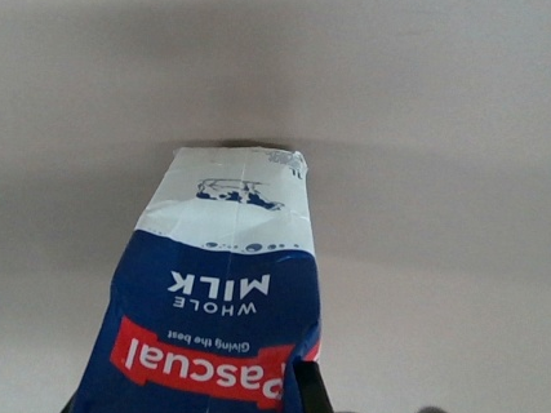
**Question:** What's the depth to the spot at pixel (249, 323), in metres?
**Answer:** 0.151 metres.

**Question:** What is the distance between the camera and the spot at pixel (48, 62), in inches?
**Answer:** 11.3 inches.

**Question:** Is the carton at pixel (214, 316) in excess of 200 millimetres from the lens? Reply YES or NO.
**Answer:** NO.

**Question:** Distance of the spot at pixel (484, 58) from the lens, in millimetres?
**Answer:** 277 millimetres.

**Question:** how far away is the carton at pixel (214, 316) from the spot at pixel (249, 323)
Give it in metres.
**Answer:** 0.011 metres.

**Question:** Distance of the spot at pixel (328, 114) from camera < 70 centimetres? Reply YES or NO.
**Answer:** YES.

